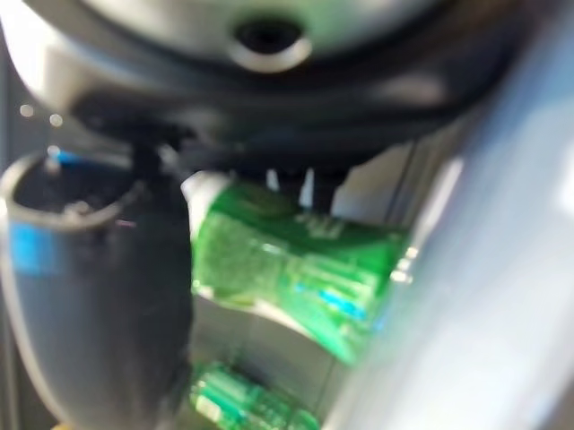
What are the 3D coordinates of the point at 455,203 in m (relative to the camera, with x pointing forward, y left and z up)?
(0.098, -0.061, 0.007)

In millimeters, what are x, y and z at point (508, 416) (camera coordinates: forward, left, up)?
(131, -110, -95)

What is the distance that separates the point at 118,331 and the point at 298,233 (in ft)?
0.19

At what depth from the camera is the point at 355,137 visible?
0.06 meters

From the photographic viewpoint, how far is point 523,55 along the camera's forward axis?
0.08 meters

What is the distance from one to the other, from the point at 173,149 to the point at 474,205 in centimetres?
9.8

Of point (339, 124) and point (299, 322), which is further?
point (299, 322)

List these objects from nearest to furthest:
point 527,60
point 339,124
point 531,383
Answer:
point 339,124, point 527,60, point 531,383

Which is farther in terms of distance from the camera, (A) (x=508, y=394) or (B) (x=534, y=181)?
(A) (x=508, y=394)

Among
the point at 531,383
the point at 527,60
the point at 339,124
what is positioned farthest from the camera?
the point at 531,383

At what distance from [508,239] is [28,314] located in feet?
0.57

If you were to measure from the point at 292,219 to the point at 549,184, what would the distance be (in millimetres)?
81

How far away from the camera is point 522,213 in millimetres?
88

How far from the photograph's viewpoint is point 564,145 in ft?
0.26

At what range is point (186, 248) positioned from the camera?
0.250 feet

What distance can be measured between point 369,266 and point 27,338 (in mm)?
93

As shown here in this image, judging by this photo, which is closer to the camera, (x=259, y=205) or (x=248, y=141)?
(x=248, y=141)

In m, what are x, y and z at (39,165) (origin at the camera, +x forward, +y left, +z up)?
(0.062, 0.057, 0.014)

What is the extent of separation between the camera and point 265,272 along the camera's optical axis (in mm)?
95

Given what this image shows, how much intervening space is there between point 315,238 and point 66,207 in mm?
69

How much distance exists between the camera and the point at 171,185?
0.07m

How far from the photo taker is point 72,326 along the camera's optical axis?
61 millimetres

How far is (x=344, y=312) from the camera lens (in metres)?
0.09
